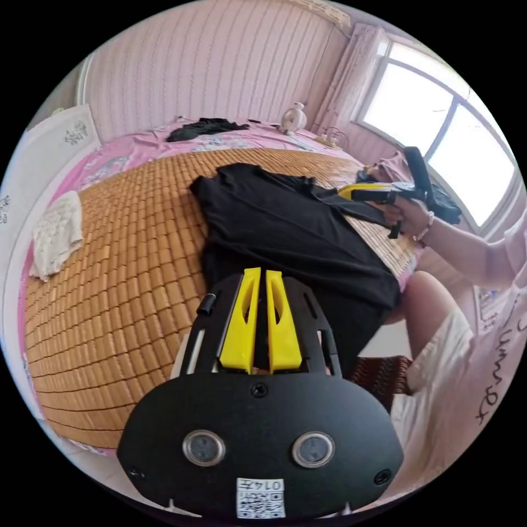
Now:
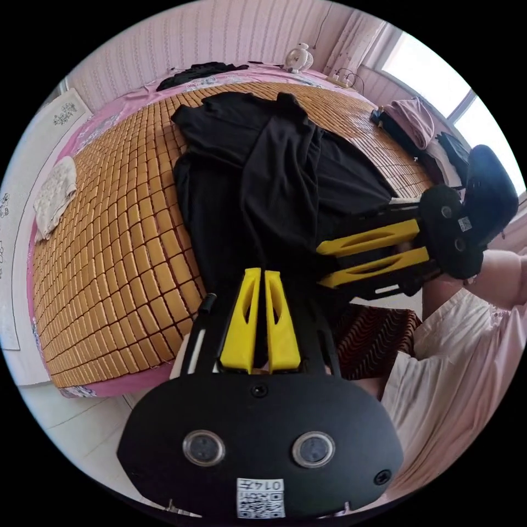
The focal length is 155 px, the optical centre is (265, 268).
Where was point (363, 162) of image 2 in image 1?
[355, 238]
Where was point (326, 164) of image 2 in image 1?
[328, 248]
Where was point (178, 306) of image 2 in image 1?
hidden
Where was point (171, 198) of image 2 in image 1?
[201, 286]
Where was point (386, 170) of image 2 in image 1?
[373, 238]
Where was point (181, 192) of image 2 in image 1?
[212, 283]
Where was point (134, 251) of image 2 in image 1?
[167, 337]
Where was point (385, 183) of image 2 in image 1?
[374, 254]
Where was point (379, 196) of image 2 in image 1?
[370, 269]
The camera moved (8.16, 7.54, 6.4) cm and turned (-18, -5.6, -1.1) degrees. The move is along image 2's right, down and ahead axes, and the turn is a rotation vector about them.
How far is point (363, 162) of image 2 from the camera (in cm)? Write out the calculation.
In image 1: (355, 238)
Lens distortion: too large to triangulate
Depth by eye ≈ 35.9 cm
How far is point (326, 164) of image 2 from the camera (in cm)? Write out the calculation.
In image 1: (328, 248)
Lens distortion: too large to triangulate
Depth by eye ≈ 32.3 cm
